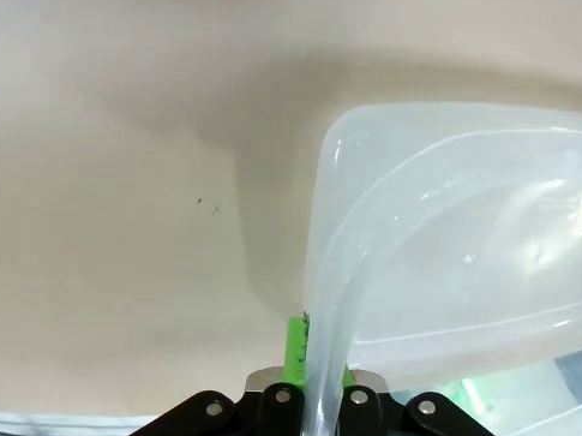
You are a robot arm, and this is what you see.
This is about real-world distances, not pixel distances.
How far would I have to move to get from point (509,316) to point (119,378) in a straight line?
248 mm
Give me the depth of point (509,316).
255 mm
Estimate the camera's range to point (119,378).
230 mm
Which is closest to the camera between point (11,47) and point (397,294)?
point (11,47)
